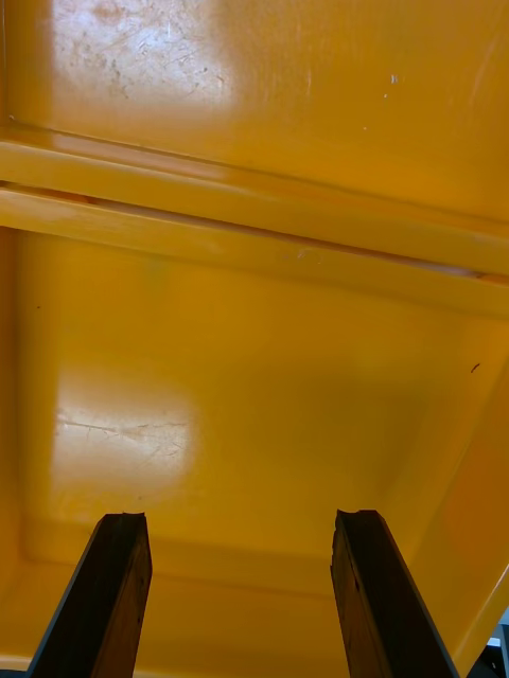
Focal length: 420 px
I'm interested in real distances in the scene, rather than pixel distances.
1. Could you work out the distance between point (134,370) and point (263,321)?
About 0.087 meters.
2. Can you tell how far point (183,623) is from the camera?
About 0.305 meters.
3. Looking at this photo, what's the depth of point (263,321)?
About 0.249 meters.
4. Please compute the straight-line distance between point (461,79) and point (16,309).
About 0.270 meters.
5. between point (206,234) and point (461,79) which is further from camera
Point (461,79).
